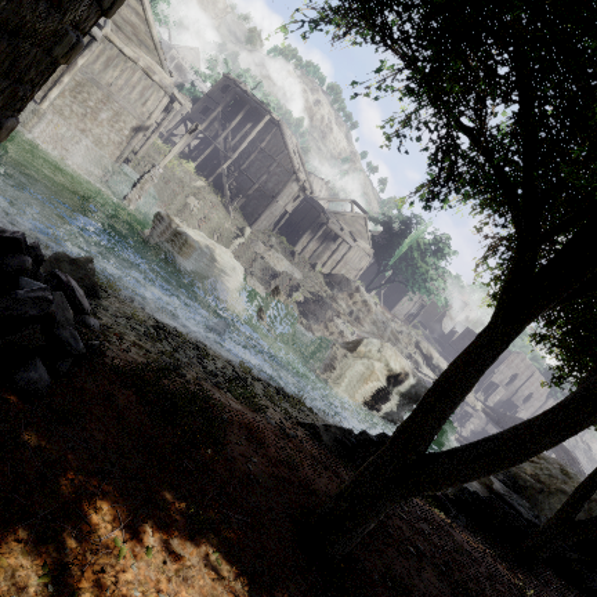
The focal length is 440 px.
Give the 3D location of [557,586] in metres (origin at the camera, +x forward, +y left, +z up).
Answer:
(12.28, -6.63, -7.33)

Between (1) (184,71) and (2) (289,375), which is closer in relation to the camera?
(2) (289,375)

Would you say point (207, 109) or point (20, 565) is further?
point (207, 109)

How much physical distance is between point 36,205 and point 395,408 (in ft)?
74.6

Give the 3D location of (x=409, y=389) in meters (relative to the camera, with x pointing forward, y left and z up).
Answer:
(26.93, -6.53, -5.24)

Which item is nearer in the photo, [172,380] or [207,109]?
[172,380]

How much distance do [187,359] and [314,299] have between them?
3070cm

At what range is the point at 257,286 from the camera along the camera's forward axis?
1212 inches

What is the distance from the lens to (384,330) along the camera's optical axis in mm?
47532

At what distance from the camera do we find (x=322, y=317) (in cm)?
3906

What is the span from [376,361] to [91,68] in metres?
23.0

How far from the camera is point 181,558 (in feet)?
12.3

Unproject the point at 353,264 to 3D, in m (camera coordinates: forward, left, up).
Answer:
(52.75, -6.45, 4.18)

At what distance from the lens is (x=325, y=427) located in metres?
10.1

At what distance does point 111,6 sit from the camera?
4.88 meters

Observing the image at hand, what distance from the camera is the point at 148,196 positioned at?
1017 inches

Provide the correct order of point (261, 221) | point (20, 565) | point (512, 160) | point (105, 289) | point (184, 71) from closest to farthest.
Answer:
point (20, 565), point (512, 160), point (105, 289), point (261, 221), point (184, 71)

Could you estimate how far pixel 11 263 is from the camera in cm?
526

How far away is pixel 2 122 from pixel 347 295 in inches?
1616

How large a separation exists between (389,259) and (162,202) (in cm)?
3483

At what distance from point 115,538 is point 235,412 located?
4.01m

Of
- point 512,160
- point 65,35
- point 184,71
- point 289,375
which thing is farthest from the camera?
point 184,71

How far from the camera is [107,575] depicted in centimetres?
320
